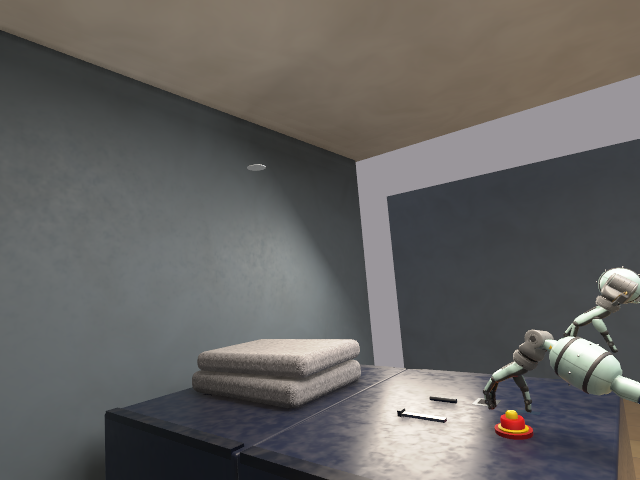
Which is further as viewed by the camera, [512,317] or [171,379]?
[512,317]

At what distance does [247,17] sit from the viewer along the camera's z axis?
176.2 cm

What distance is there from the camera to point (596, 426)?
3.641ft

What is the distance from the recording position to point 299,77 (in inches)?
90.70

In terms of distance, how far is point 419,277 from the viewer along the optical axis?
543.7 cm

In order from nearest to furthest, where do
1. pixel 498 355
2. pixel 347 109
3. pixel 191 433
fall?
pixel 191 433
pixel 347 109
pixel 498 355

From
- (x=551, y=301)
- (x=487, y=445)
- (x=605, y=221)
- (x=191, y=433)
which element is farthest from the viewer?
(x=551, y=301)

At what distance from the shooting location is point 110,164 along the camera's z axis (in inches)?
79.24

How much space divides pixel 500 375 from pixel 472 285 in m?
4.131

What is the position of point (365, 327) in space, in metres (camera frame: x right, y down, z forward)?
(0.435, 0.837, 3.694)

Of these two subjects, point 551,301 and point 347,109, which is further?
point 551,301

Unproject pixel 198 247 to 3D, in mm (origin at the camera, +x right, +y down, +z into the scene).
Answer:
(-743, 46, 2362)

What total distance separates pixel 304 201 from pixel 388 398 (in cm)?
198.7

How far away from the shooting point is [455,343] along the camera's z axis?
5.090 m

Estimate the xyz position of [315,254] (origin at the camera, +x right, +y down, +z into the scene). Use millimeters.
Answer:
(-38, 122, 3247)

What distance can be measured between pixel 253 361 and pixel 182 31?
5.097ft

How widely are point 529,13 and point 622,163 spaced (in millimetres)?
3100

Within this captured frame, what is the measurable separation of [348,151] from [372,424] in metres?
2.813

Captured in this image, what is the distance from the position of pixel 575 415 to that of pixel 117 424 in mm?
1671

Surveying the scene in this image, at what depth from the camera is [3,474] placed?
1523mm

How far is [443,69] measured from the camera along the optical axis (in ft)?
7.694

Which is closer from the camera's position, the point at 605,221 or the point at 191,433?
the point at 191,433

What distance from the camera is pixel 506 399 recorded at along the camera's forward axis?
55.22 inches
